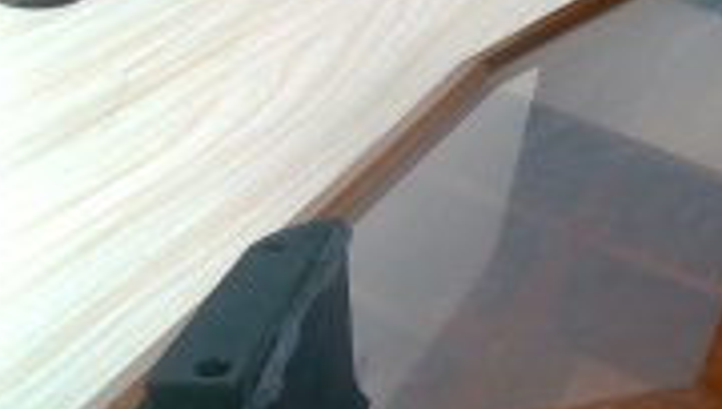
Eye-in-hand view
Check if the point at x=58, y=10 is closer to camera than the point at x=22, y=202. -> no
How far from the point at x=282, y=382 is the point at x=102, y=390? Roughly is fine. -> approximately 9 inches
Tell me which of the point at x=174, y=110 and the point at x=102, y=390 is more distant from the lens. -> the point at x=174, y=110
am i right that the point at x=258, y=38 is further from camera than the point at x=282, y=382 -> yes
